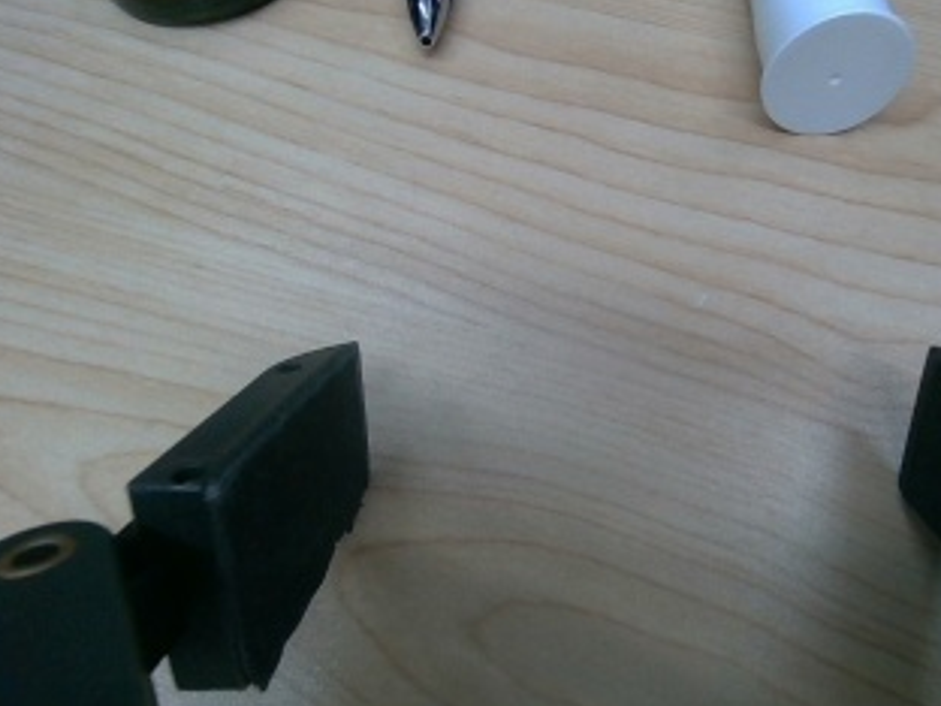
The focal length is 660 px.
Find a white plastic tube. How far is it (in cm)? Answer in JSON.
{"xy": [833, 40], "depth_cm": 11.5}
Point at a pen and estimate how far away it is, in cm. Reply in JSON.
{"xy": [426, 22], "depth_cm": 13.9}
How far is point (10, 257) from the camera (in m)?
0.12
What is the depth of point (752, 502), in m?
0.10
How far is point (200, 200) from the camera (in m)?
0.13
